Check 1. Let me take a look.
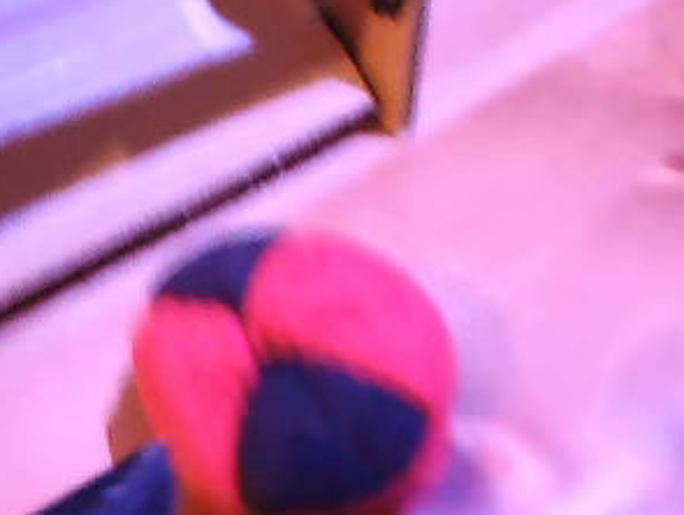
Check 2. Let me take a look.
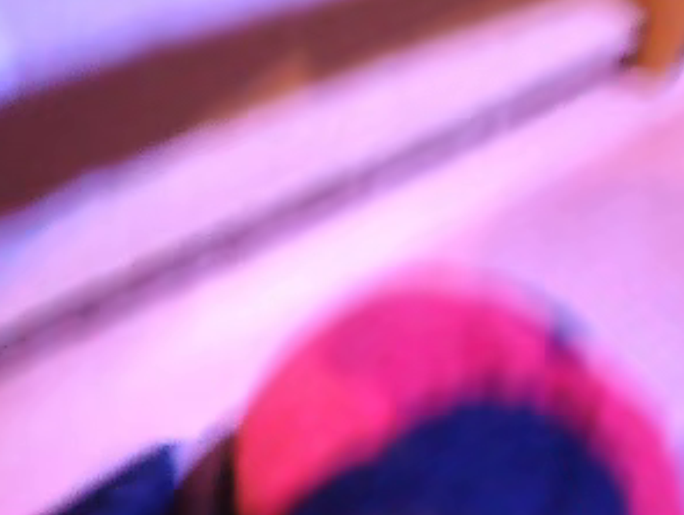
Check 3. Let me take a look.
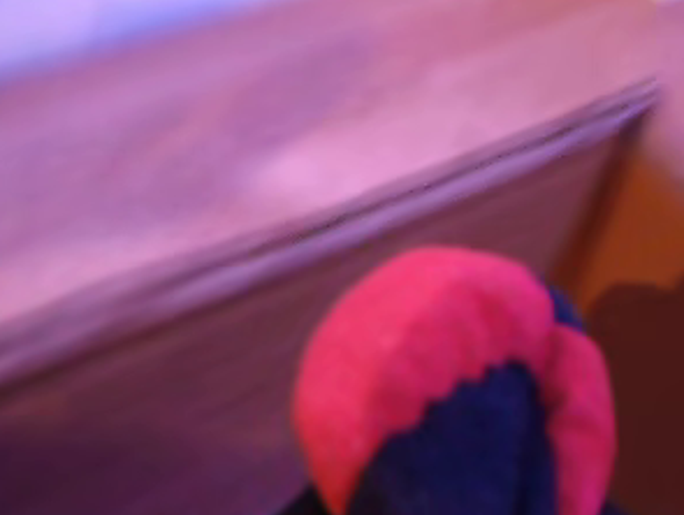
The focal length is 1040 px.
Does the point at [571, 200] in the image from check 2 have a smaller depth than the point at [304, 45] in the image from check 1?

yes

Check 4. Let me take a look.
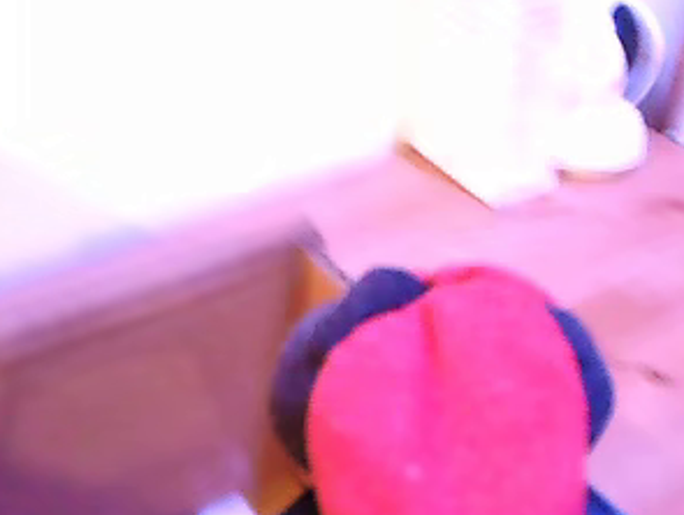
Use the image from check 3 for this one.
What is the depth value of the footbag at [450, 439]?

8 cm

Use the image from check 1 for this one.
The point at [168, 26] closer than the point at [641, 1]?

yes

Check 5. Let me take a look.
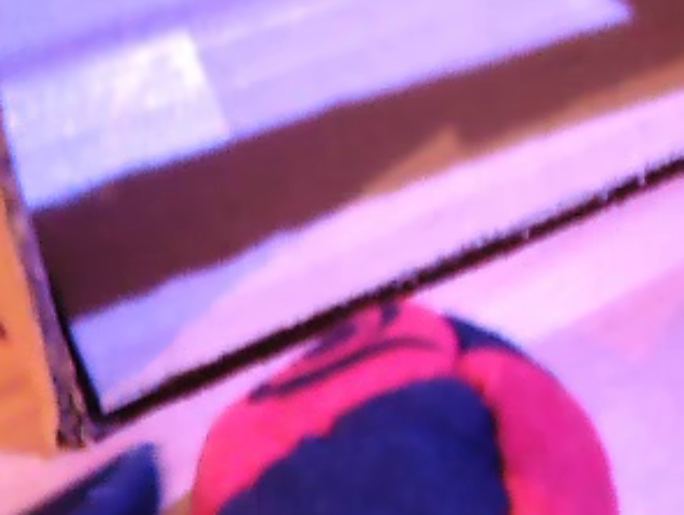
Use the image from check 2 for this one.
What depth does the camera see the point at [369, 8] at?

17 cm

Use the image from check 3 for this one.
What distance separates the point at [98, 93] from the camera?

44 cm

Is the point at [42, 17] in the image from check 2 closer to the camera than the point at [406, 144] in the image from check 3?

yes

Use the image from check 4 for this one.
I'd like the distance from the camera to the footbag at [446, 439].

9 cm

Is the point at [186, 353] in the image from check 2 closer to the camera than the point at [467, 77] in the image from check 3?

yes

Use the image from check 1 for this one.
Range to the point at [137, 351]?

19 cm

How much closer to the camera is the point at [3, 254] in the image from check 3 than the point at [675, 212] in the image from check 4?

32 cm

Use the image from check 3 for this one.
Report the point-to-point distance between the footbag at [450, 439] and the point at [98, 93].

38 cm

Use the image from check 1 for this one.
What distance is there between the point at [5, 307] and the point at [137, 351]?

5 cm

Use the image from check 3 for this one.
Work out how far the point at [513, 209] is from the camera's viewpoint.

21 cm

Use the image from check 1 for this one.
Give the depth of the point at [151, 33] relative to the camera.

26 cm

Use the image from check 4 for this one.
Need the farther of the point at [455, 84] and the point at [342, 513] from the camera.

the point at [455, 84]

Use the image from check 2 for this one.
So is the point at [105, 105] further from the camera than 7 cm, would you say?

yes

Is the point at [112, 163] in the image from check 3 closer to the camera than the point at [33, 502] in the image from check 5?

no

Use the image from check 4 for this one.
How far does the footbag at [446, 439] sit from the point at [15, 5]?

44 cm

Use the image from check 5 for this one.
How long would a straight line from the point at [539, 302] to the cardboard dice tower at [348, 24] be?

6 cm

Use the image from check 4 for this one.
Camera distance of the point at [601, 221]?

70 cm

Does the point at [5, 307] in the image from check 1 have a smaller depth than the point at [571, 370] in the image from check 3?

no

